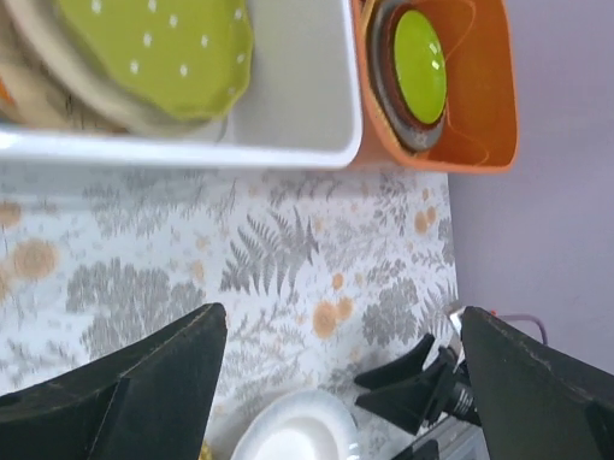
teleop check: sideways distance from claw to the green plate at (x=165, y=27)? Use inches. Leave out the unit. Use signs: + is right.
-6
I want to know how far the green plate at (x=165, y=27) is from the camera. Use inches. Leave out the unit.
15
